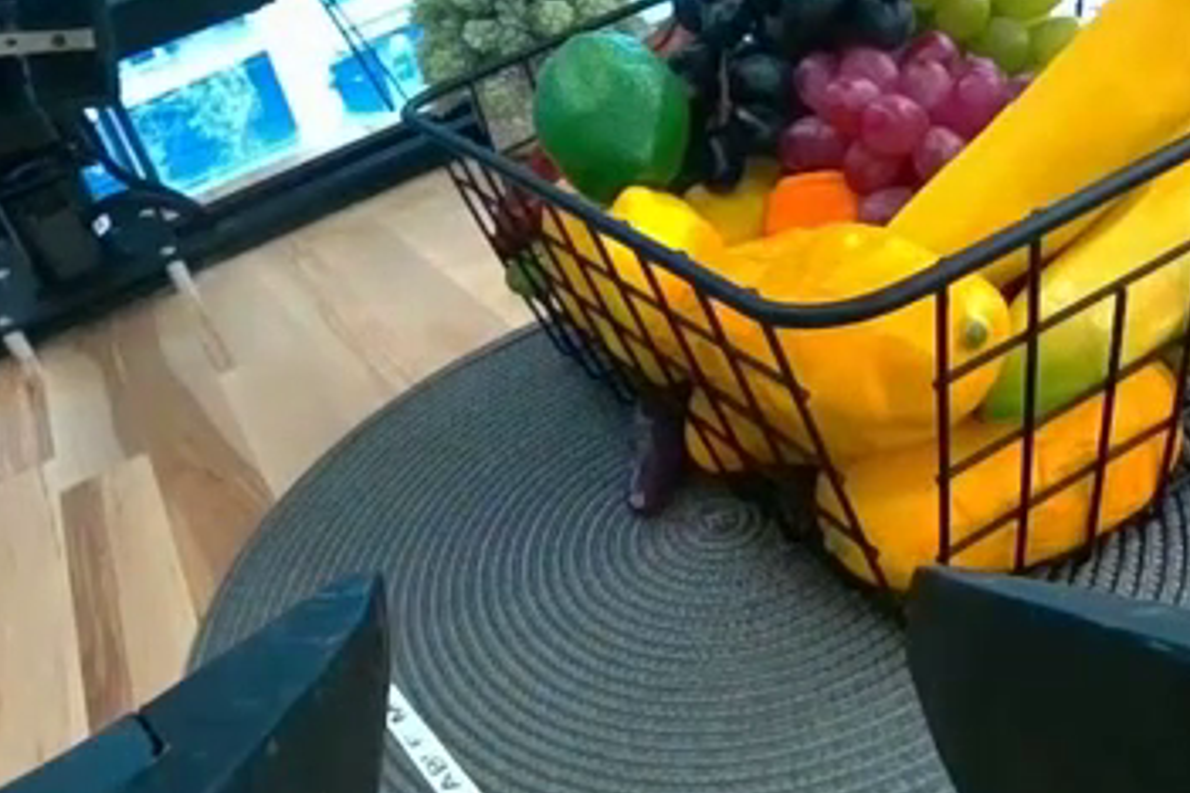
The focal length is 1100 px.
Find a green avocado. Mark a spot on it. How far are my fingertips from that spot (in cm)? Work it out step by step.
Where the fingertips would meet: pixel (658, 613), depth ~ 10.9 cm
Green avocado: pixel (611, 103), depth ~ 36.3 cm
Forward = object depth - fingertip depth = 36.3 - 10.9 = 25.4 cm
Right of the fingertips ~ 0.9 cm
Down from the fingertips ~ -12.5 cm
Straight-line distance = sqrt(forward**2 + right**2 + down**2) = sqrt(25.4**2 + 0.9**2 + (-12.5)**2) = 28.3 cm
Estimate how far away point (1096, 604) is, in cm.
8.7
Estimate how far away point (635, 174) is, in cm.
36.9
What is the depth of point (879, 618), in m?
0.316
